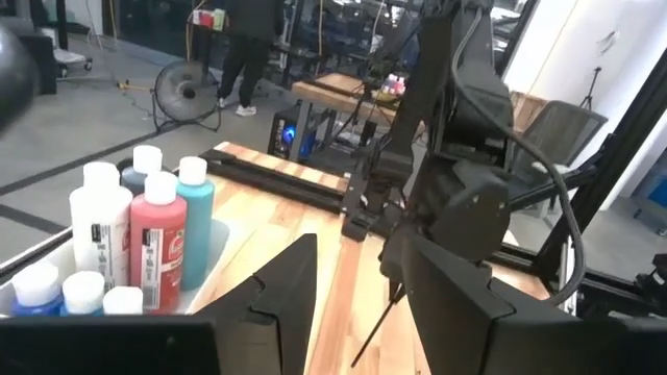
**Question:** Checking: how far is the surface at (215, 117) from the surface at (63, 106)?
**Answer:** About 4.1 ft.

**Question:** Checking: how far is the surface at (32, 209) from the red bottle at (156, 245)?
**Answer:** About 6.1 ft.

**Question:** Checking: how far is the surface at (116, 280) from the surface at (102, 98)?
**Answer:** About 11.7 ft.

**Question:** Checking: how far is the surface at (220, 88) from the surface at (321, 154)?
**Answer:** About 5.1 ft.

**Question:** How far is the red bottle at (156, 245) from me, looking through this camera?
**Answer:** About 1.1 ft.

**Question:** Depth ordering question: the surface at (63, 106) in front of the surface at (32, 209) relative to the camera?
**Answer:** No.

**Question:** How far is the surface at (116, 280) from where the picture was taken?
**Answer:** About 1.1 ft.

**Question:** If I'm looking through this camera, how far away is the surface at (102, 98)?
**Answer:** About 10.3 ft.

